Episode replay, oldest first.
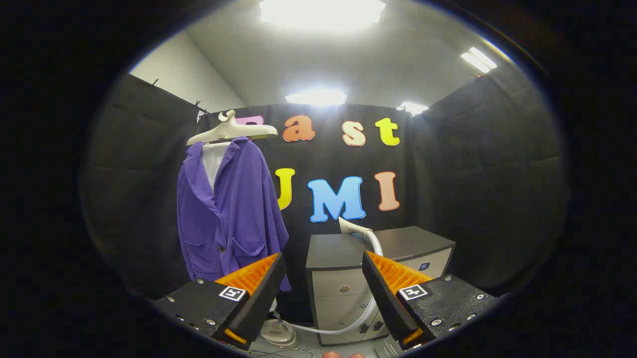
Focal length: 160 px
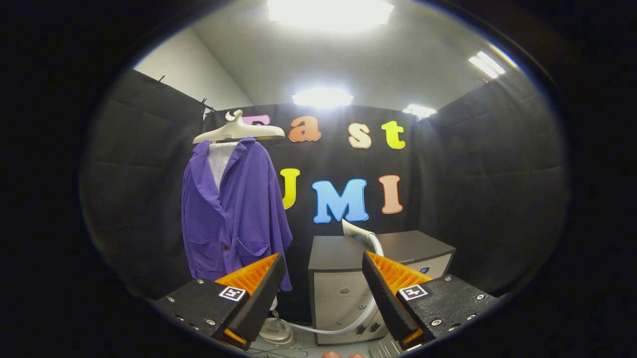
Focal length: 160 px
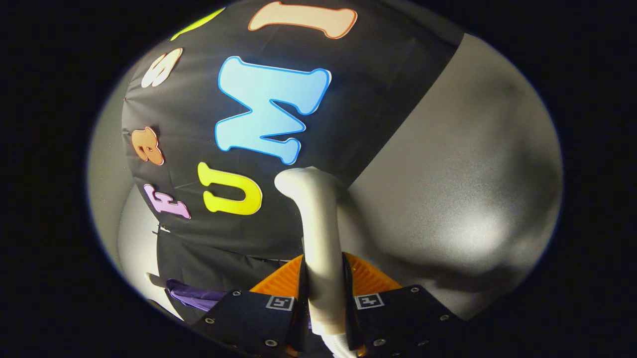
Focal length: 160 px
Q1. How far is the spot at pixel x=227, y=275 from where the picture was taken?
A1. 85.4 centimeters

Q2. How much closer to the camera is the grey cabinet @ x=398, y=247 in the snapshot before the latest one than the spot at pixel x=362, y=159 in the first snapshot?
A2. 53.2 centimeters

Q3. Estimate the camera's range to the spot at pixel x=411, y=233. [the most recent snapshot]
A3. 12.7 centimeters

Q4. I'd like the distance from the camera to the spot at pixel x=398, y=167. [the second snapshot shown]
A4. 104.8 centimeters

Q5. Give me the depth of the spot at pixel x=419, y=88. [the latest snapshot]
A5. 33.8 centimeters

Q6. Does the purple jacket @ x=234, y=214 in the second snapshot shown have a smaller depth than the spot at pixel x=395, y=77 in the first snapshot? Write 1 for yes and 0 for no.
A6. 1

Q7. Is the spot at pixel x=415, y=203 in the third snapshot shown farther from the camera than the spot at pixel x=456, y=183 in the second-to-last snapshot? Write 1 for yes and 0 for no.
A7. 0

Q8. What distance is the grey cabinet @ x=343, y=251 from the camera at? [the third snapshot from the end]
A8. 49.4 centimeters

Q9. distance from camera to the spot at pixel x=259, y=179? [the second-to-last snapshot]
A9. 45.2 centimeters

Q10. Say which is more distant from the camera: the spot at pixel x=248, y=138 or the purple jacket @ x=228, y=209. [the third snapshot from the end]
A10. the spot at pixel x=248, y=138

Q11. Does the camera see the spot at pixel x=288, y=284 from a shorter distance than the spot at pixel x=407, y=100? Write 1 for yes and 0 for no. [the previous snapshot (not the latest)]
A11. 1

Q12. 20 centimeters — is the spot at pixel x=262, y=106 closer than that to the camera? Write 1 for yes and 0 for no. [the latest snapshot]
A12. 0

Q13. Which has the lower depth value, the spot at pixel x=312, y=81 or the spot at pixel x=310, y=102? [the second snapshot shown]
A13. the spot at pixel x=310, y=102

